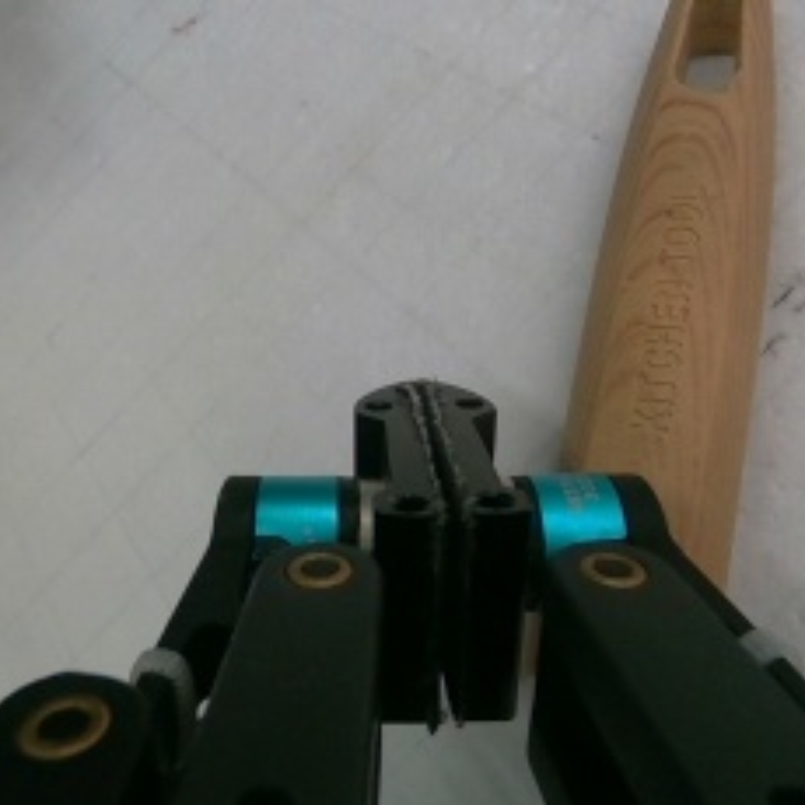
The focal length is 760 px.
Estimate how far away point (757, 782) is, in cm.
4.7
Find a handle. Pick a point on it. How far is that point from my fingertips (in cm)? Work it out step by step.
Where the fingertips would meet: at (398, 463), depth ≈ 11.2 cm
Handle: at (694, 264), depth ≈ 10.3 cm
Forward = object depth - fingertip depth = 10.3 - 11.2 = -0.9 cm
Right of the fingertips ≈ 3.9 cm
Down from the fingertips ≈ -2.8 cm
Total distance = sqrt(forward^2 + right^2 + down^2) = sqrt((-0.9)^2 + 3.9^2 + (-2.8)^2) = 4.9 cm
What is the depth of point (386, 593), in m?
0.076
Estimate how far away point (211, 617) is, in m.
0.073
